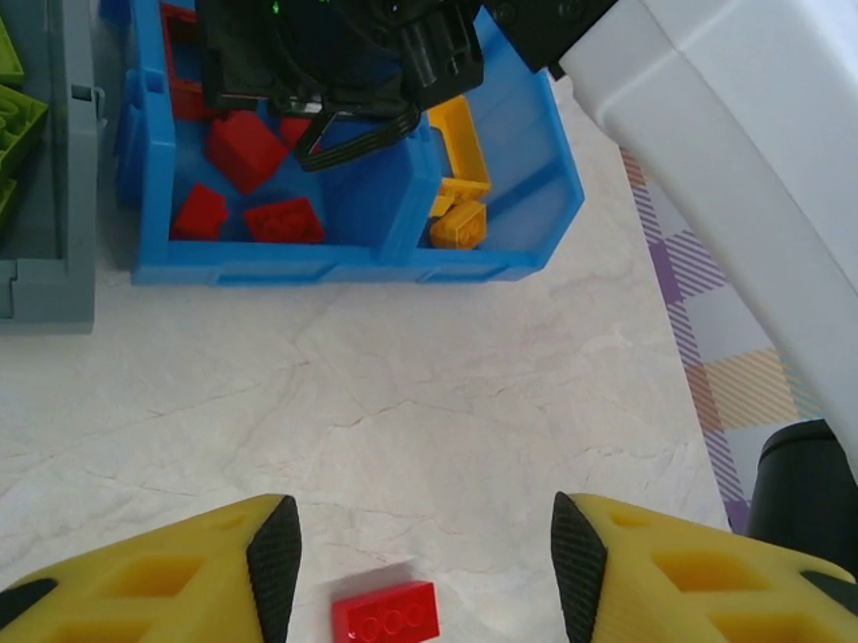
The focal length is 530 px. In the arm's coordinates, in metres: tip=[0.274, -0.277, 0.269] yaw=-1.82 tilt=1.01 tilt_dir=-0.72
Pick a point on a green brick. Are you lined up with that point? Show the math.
Green brick: pixel (22, 113)
Spot straight below the gripper: (152, 538)
Error right in the image ≈ -0.108 m
Error up in the image ≈ 0.209 m
Image right, in the arm's axes = (cos(yaw), sin(yaw)) = (cos(-1.82), sin(-1.82)) = (-0.247, -0.969)
Image up, in the arm's axes = (-sin(yaw), cos(yaw)) = (0.969, -0.247)
Move = error right · image right + error up · image up = -0.108 · (-0.247, -0.969) + 0.209 · (0.969, -0.247) = (0.229, 0.053) m
New position = tip + move = (0.274, -0.277) + (0.229, 0.053) = (0.503, -0.224) m
Distance to move = √(0.229² + 0.053²) = 0.235 m
Lined up (within 0.02 m)? 0.235 ≥ 0.02, so no
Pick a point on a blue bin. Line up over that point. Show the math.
Blue bin: pixel (373, 201)
Spot straight below the gripper: (152, 538)
Error right in the image ≈ 0.083 m
Error up in the image ≈ 0.203 m
Image right, in the arm's axes = (cos(yaw), sin(yaw)) = (cos(-1.82), sin(-1.82)) = (-0.247, -0.969)
Image up, in the arm's axes = (-sin(yaw), cos(yaw)) = (0.969, -0.247)
Move = error right · image right + error up · image up = 0.083 · (-0.247, -0.969) + 0.203 · (0.969, -0.247) = (0.176, -0.131) m
New position = tip + move = (0.274, -0.277) + (0.176, -0.131) = (0.450, -0.408) m
Distance to move = √(0.176² + (-0.131)²) = 0.219 m
Lined up to begin with (within 0.02 m)? 0.219 ≥ 0.02, so no
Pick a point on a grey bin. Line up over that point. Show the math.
Grey bin: pixel (48, 240)
Spot straight below the gripper: (152, 538)
Error right in the image ≈ -0.081 m
Error up in the image ≈ 0.153 m
Image right, in the arm's axes = (cos(yaw), sin(yaw)) = (cos(-1.82), sin(-1.82)) = (-0.247, -0.969)
Image up, in the arm's axes = (-sin(yaw), cos(yaw)) = (0.969, -0.247)
Move = error right · image right + error up · image up = -0.081 · (-0.247, -0.969) + 0.153 · (0.969, -0.247) = (0.168, 0.041) m
New position = tip + move = (0.274, -0.277) + (0.168, 0.041) = (0.442, -0.236) m
Distance to move = √(0.168² + 0.041²) = 0.173 m
Lined up to begin with (within 0.02 m)? 0.173 ≥ 0.02, so no
